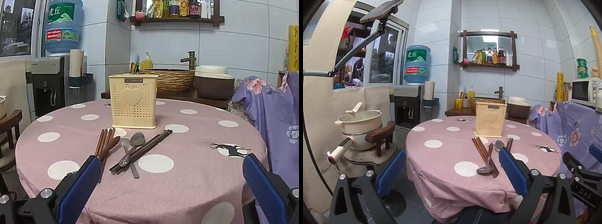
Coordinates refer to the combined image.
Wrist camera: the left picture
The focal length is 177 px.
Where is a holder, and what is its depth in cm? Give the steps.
Location: (133, 101)
Edges: (110, 100), (155, 101)
Span in pixels = sqrt((155 - 110)^2 + (101 - 100)^2) = 45 px
True span: about 13.2 cm
Distance = focal length * true span / span in pixels = 177 * 13.2 / 45 = 51.9 cm
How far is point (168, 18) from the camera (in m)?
1.267
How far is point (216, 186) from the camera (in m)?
0.268
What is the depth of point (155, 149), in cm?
39.8
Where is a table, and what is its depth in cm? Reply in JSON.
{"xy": [188, 196], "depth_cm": 24.8}
